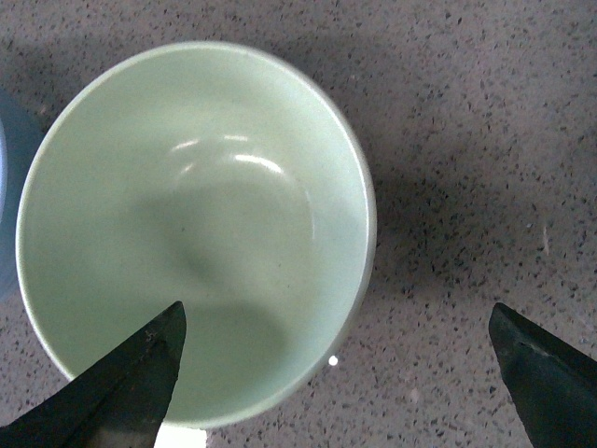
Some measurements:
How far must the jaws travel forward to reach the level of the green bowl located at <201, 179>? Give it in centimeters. ~9.2 cm
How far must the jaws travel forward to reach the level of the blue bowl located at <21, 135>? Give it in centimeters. ~7.8 cm
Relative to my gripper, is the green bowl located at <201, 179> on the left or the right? left
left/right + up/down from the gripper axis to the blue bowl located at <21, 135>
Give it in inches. 4.9 in left, then 1.0 in up
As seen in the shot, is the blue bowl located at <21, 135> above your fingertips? yes
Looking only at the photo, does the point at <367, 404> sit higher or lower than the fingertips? lower
